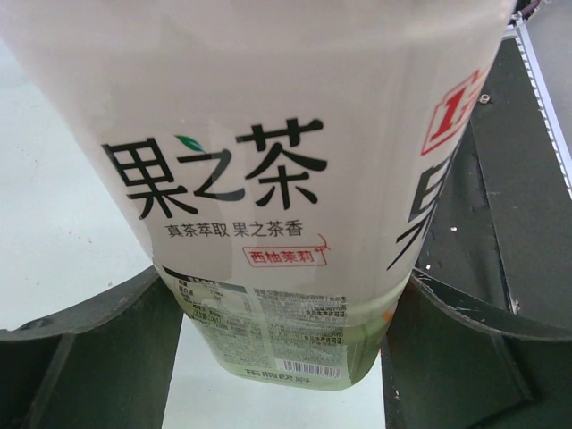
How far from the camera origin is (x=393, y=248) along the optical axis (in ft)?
0.245

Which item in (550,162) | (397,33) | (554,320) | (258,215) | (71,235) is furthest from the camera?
(71,235)

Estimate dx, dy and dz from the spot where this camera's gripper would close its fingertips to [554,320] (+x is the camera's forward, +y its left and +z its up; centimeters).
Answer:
(8.6, -18.3, -5.3)

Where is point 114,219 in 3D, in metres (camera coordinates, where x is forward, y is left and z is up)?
(0.362, 0.182, -0.002)

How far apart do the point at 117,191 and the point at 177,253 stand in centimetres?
2.1

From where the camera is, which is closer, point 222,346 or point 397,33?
point 397,33

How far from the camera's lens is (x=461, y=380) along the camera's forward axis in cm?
7.8

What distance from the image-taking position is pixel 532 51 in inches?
12.83

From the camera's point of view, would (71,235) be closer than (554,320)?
No

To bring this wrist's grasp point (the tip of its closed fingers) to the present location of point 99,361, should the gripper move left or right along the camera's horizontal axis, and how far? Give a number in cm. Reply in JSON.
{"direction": "left", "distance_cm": 4.0}

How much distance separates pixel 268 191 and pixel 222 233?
0.055 ft

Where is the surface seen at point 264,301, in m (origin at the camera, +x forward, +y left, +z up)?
(0.092, 0.007, -0.022)

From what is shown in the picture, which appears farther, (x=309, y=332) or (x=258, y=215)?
(x=309, y=332)

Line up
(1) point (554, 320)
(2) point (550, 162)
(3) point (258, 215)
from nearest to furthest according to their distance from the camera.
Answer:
(3) point (258, 215) < (1) point (554, 320) < (2) point (550, 162)

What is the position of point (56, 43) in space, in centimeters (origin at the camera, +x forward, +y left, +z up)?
(4.9, 3.3, 2.4)

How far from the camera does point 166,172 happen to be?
0.206 feet

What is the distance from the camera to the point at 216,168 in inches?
2.39

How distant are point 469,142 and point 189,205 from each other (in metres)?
0.302

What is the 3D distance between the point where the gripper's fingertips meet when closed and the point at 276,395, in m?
0.162

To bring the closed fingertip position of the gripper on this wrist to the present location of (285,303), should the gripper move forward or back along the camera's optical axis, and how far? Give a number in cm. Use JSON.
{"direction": "back", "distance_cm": 5.8}

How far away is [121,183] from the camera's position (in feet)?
0.218

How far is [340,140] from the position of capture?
54mm

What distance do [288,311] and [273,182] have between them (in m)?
0.046

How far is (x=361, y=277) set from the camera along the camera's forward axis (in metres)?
0.080

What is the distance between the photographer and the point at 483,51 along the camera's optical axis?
48 millimetres

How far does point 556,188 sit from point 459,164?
72mm

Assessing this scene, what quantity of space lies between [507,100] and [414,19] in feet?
1.090
